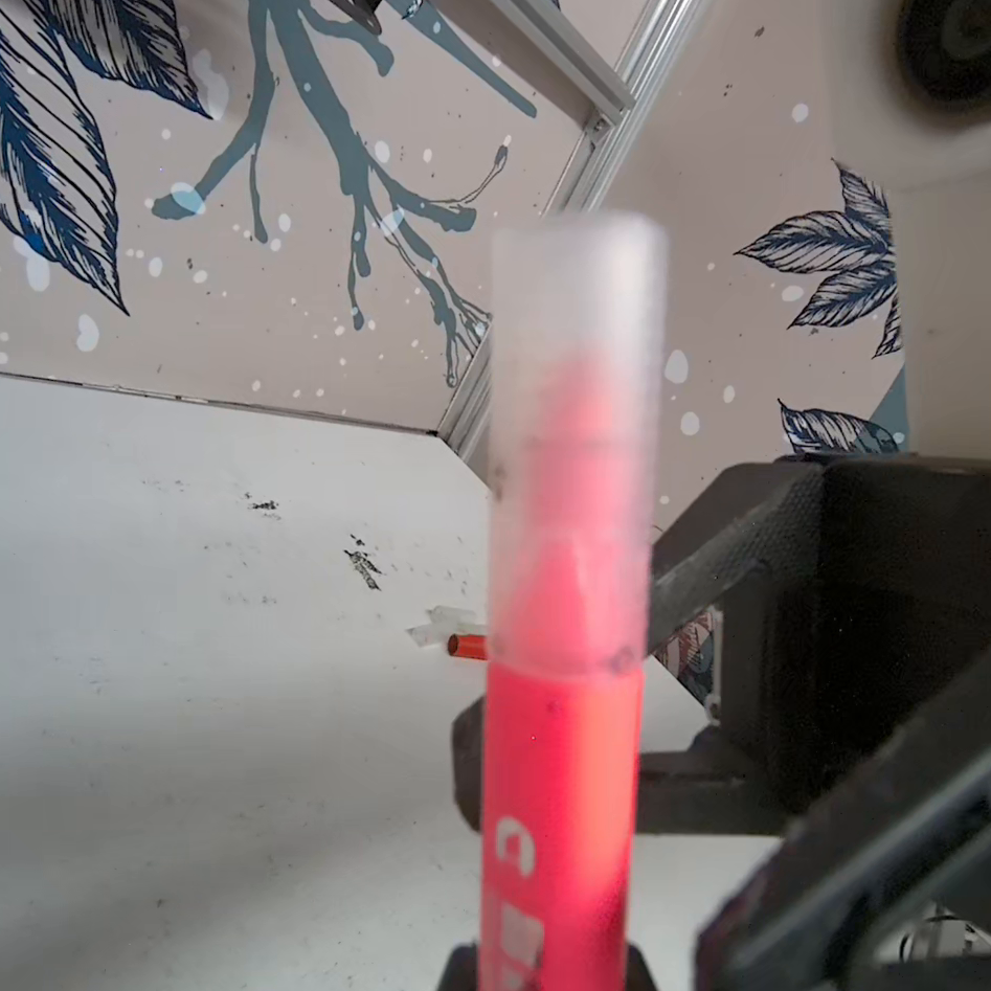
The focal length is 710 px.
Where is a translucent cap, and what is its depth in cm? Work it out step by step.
Pixel: (575, 395)
Opposite edges: (491, 443), (655, 445)
Span in pixels = √((655 - 491)² + (445 - 443)²) = 164 px
Actual span ≈ 1.5 cm
Distance from the camera = focal length × actual span / span in pixels = 710 × 1.5 / 164 = 6.5 cm
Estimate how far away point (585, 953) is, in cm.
6.5
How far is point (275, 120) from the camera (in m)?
0.589
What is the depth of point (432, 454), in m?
0.850
